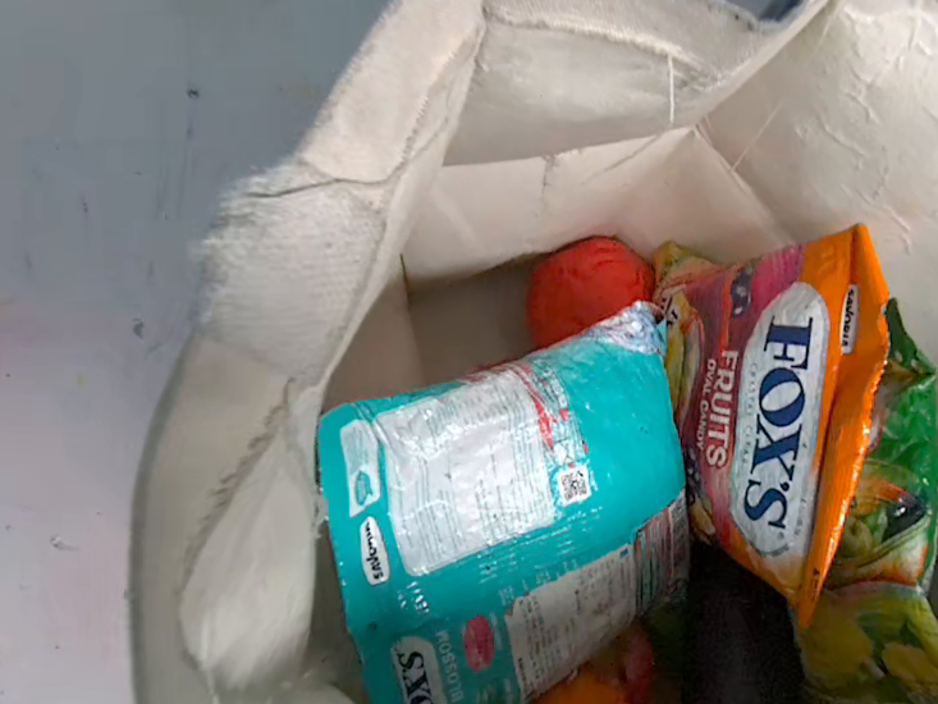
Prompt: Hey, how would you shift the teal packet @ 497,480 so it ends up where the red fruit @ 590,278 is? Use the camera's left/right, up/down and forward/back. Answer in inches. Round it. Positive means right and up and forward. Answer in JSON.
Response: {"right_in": 1, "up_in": 3, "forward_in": 5}

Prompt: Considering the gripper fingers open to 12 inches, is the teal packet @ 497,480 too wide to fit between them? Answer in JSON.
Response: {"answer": false}

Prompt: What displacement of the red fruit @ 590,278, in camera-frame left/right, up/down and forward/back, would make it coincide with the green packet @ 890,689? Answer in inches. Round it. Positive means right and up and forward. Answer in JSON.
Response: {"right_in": 4, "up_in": -6, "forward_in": -4}

